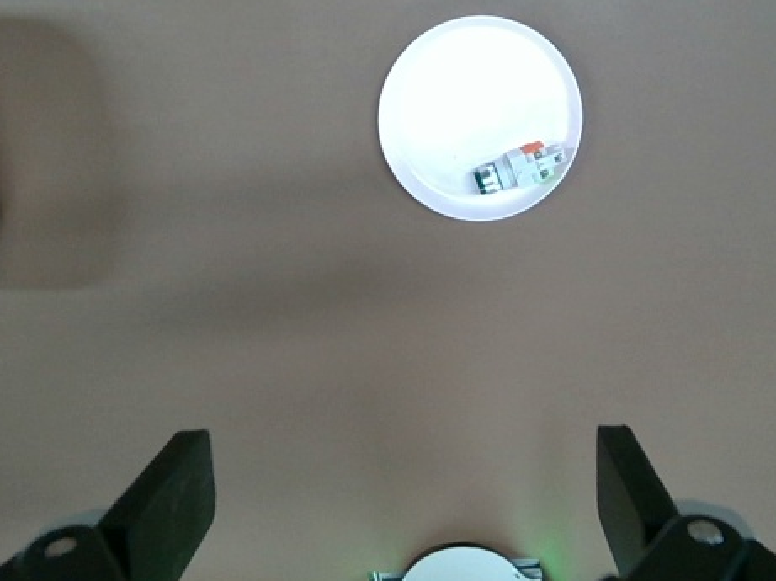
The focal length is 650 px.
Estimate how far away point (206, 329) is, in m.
0.643
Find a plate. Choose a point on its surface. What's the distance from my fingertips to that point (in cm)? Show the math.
Where the fingertips would meet: at (405, 440), depth ≈ 16.4 cm
Plate: at (480, 90), depth ≈ 59.5 cm
Ahead = object depth − fingertip depth = 59.5 − 16.4 = 43.1 cm
Right of the fingertips ≈ 4.0 cm
Down from the fingertips ≈ -16.3 cm
Total distance = √(ahead² + right² + down²) = √(43.1² + 4.0² + (-16.3)²) = 46.3 cm
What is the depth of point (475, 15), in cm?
58.4
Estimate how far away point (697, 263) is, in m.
0.637
